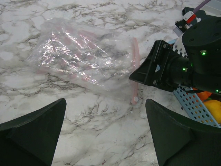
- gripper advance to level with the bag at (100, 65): 252 millimeters
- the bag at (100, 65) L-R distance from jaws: left by 30 millimeters
